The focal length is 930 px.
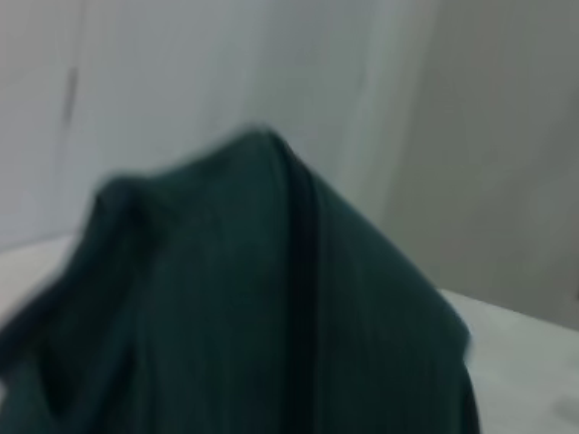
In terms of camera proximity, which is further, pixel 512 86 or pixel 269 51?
pixel 512 86

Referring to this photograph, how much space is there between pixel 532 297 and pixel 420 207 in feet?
0.903

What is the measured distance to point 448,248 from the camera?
1794 millimetres

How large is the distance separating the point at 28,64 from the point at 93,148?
0.128m

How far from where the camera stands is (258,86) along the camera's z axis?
108.4 centimetres

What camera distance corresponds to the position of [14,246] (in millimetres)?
762

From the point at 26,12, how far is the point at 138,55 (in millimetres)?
159

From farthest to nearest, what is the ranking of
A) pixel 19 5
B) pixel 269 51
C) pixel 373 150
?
1. pixel 373 150
2. pixel 269 51
3. pixel 19 5

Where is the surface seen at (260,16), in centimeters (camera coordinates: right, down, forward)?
(-3.1, -22.0, 102.8)

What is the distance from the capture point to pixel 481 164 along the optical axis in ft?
5.782

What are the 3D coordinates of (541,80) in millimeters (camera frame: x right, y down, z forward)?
(468, -255, 1723)

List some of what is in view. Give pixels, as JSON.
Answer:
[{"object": "loop handle", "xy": [20, 375]}]

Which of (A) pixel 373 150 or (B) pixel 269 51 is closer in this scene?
(B) pixel 269 51

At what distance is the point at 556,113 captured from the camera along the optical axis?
1.722 meters

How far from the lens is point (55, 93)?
744 mm

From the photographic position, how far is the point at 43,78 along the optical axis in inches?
28.46

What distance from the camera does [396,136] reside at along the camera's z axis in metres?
1.709

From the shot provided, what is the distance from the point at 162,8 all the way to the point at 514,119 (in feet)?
3.424
